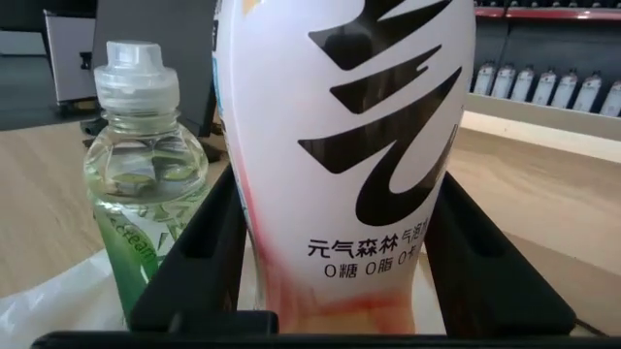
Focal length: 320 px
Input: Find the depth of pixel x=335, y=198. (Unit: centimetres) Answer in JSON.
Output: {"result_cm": 7.4}
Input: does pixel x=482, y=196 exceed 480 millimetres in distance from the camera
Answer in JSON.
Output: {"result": false}
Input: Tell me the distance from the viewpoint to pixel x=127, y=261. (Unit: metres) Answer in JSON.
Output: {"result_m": 0.158}
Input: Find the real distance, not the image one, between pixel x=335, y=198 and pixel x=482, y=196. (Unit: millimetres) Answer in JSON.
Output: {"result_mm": 362}
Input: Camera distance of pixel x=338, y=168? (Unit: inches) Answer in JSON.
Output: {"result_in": 2.8}
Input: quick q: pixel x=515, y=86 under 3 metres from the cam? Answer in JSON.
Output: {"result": true}
